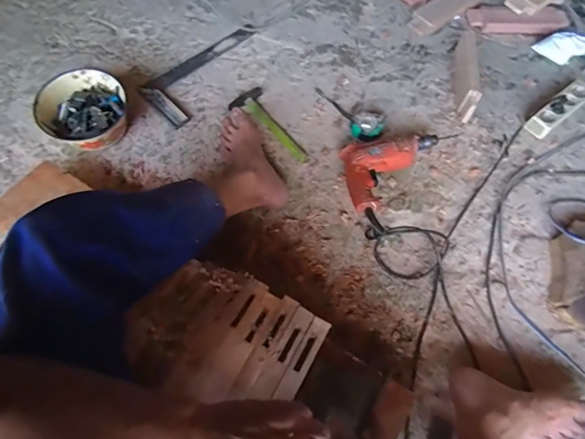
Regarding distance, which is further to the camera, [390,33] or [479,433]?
[390,33]

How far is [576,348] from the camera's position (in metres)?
0.733

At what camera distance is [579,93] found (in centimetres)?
95.5

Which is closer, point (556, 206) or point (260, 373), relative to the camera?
point (260, 373)

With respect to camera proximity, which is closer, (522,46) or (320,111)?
(320,111)

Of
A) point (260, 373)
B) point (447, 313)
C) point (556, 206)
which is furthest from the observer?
point (556, 206)

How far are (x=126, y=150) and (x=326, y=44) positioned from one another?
1.905 feet

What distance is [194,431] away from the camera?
415 millimetres

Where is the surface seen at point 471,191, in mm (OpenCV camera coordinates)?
(393, -61, 866)

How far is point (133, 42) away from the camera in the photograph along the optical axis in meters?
1.035

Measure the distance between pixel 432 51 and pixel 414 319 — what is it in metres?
0.727

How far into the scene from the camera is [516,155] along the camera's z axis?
2.966 feet

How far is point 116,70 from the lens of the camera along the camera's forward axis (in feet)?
3.260

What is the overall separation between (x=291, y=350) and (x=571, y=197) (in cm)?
71.3

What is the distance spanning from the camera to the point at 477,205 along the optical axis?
0.850 metres

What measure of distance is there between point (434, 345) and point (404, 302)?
9.2cm

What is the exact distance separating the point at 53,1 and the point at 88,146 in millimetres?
531

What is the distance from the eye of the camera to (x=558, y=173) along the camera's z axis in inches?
34.98

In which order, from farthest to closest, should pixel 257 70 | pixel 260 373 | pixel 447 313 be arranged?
pixel 257 70 > pixel 447 313 > pixel 260 373

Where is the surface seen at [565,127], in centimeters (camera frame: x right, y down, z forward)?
(65.0, -22.0, 93.7)

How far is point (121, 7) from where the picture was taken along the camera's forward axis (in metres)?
1.080

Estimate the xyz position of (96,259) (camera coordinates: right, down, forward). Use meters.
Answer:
(-0.249, 0.051, 0.503)

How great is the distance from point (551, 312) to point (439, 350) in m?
0.236
